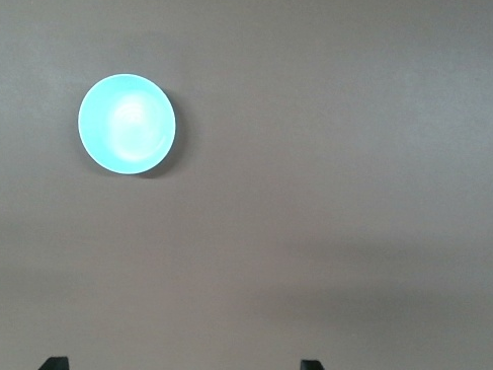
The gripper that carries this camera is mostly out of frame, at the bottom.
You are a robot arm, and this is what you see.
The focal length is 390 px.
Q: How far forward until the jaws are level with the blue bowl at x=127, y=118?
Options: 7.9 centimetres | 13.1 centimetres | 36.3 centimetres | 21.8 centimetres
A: 36.3 centimetres
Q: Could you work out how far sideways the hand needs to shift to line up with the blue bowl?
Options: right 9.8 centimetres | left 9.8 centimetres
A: left 9.8 centimetres
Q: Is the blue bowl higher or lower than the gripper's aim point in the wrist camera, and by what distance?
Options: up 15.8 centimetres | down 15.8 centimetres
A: up 15.8 centimetres
